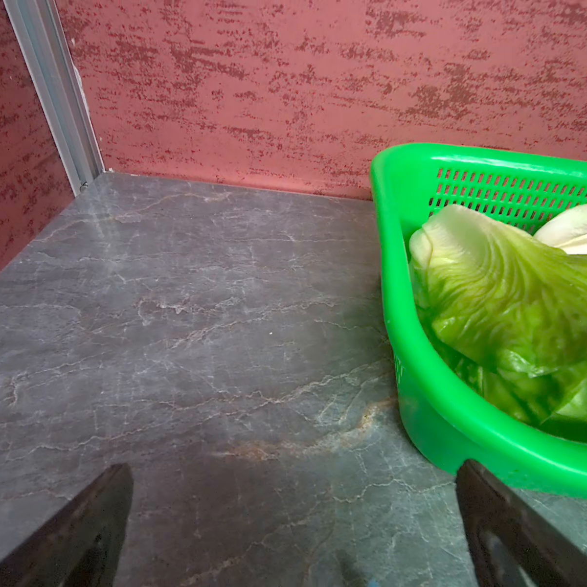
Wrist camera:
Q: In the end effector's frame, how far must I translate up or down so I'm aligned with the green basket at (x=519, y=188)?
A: Up 32 mm.
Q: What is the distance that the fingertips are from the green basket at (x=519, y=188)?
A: 315 mm.
